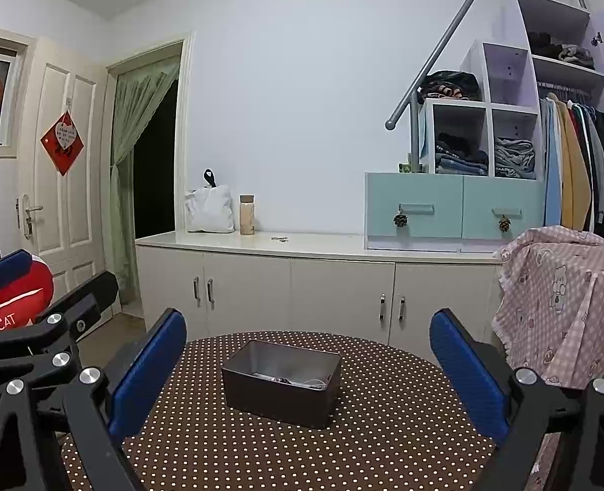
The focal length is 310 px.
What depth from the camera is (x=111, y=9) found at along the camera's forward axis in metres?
1.65

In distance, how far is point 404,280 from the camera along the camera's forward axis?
1024 mm

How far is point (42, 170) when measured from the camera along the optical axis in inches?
52.05

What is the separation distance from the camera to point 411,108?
1054 mm

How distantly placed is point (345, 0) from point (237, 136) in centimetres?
98.5

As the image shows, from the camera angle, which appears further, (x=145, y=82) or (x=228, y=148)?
(x=145, y=82)

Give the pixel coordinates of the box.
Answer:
(282, 383)

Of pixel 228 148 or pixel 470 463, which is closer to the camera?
pixel 470 463

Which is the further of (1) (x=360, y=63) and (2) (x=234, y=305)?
(1) (x=360, y=63)

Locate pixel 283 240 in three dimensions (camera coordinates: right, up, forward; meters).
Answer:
(-0.081, 0.022, 1.366)

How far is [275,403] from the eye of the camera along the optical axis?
350 millimetres

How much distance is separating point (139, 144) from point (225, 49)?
1128 millimetres

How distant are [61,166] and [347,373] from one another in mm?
2018

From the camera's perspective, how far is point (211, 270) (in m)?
1.21

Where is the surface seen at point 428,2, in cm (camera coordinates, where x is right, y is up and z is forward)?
(68.1, 129.1, 118.9)

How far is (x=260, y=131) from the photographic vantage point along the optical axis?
1.53 metres

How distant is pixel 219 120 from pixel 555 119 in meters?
1.64

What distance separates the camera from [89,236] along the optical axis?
72.55 inches
